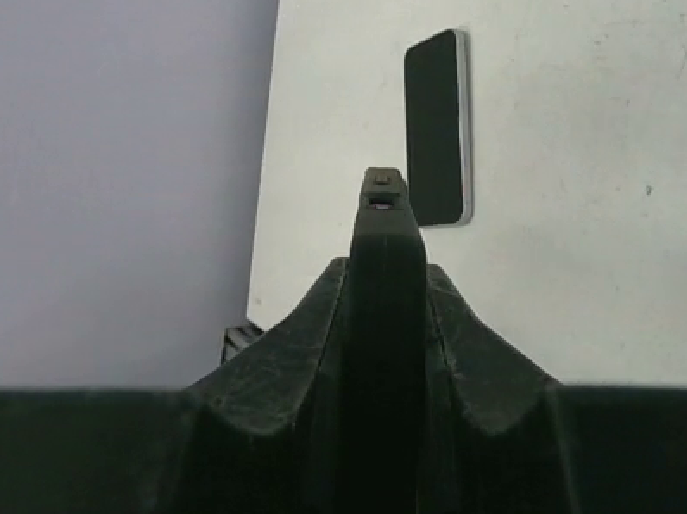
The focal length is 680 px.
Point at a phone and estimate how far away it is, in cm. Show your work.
Pixel: (435, 64)
Edge pixels: (434, 37), (441, 225)
Size in the image = √((441 − 434)² + (225 − 37)²) = 188 px
Physical size ≈ 14.2 cm
Depth = focal length × physical size / size in the image = 680 × 14.2 / 188 = 51.4 cm
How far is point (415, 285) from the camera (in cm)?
10.1
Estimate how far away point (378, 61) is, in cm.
59.9
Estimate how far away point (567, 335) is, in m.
0.407
